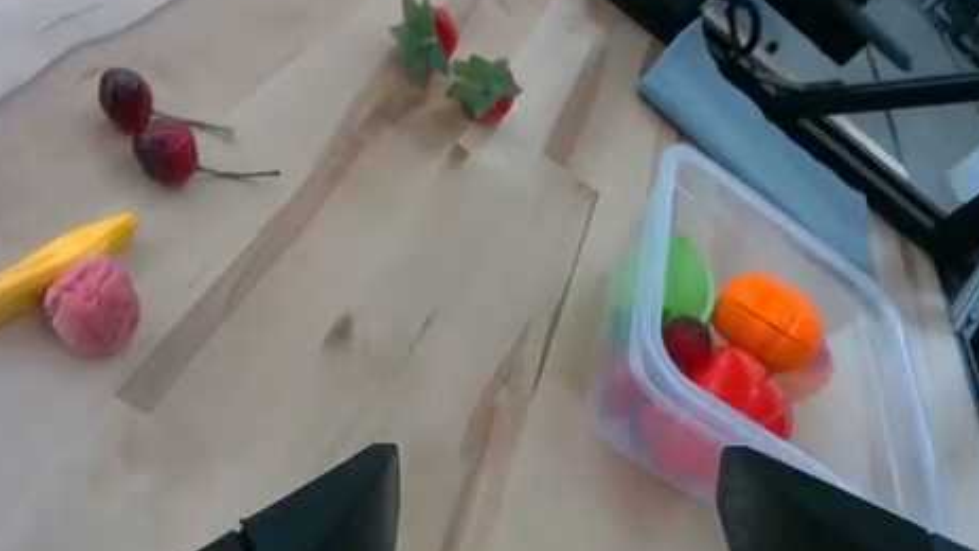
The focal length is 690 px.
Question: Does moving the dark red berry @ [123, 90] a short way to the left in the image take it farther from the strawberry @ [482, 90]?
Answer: yes

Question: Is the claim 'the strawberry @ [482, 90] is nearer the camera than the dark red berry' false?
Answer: yes

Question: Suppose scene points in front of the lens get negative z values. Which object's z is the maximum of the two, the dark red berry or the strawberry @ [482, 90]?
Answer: the dark red berry

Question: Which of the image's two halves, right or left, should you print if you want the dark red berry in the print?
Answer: left

